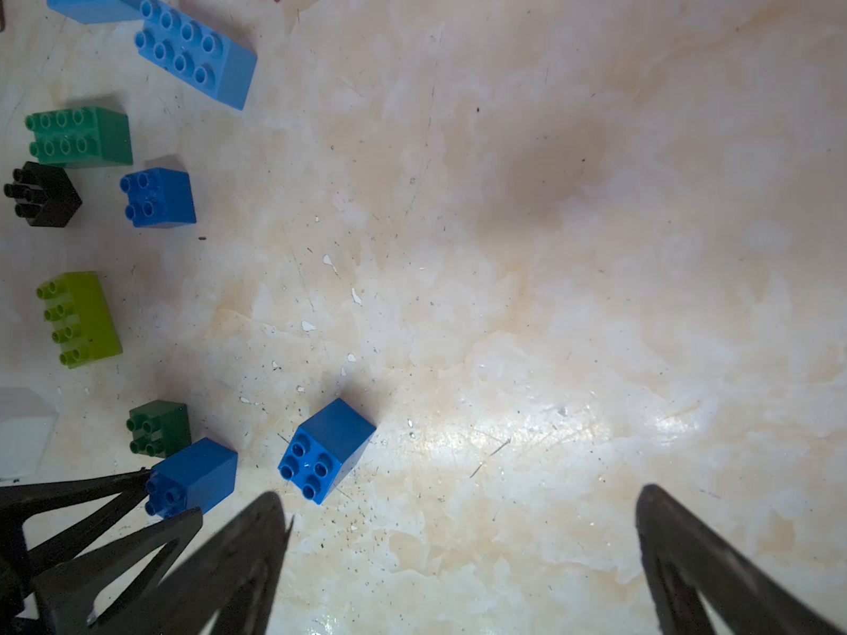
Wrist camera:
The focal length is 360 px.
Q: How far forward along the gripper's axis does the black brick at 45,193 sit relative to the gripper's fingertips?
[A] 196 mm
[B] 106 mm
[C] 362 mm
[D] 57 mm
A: A
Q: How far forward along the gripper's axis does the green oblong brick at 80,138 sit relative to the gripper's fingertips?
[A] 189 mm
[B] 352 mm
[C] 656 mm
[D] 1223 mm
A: A
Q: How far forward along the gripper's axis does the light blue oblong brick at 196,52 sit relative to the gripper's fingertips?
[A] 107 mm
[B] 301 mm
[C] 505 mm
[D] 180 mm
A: D
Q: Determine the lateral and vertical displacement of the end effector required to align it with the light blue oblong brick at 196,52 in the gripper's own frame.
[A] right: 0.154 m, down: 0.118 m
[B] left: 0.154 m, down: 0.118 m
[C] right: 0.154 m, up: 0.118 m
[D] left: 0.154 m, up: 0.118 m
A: D
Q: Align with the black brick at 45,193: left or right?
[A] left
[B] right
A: A
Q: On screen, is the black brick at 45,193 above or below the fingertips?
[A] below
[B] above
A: B
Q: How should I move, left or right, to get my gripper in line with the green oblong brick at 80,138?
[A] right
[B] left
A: B
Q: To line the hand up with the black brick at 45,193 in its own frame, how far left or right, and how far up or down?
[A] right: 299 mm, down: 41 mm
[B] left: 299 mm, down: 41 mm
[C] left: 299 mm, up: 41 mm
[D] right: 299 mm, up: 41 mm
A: C
